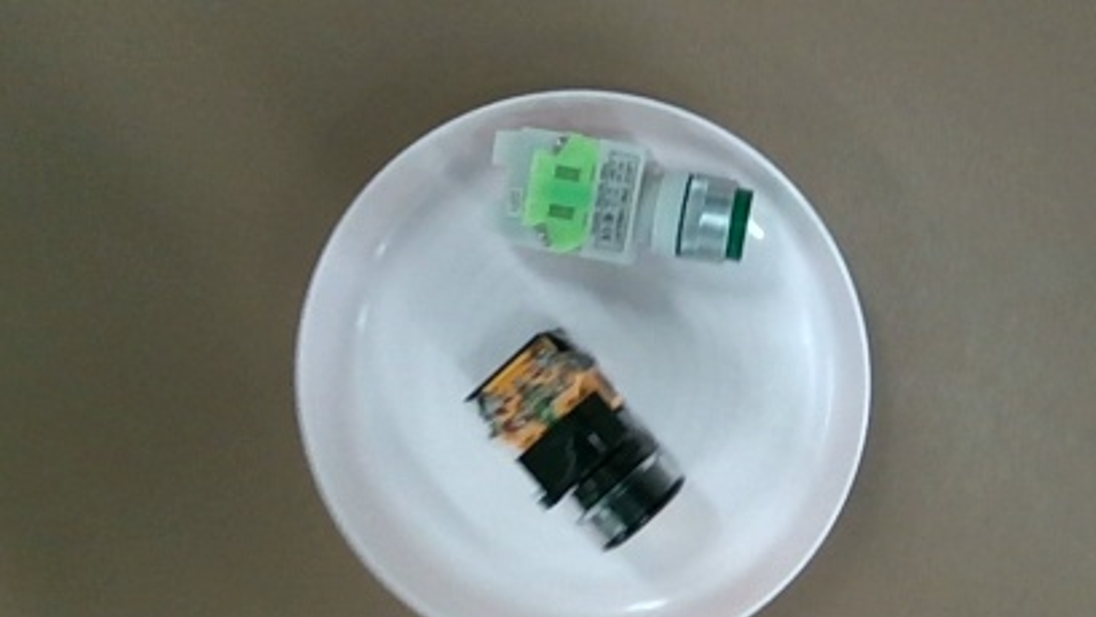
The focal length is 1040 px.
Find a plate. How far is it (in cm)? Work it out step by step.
Position in the image: (743, 360)
Opposite edges: (379, 175), (787, 582)
Apparent span = √((787 - 379)² + (582 - 175)²) = 576 px
Physical span ≈ 18.7 cm
Depth = focal length × physical span / apparent span = 1040 × 18.7 / 576 = 33.8 cm
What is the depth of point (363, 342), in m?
0.347
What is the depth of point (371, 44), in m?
0.347
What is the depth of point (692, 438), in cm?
34.3
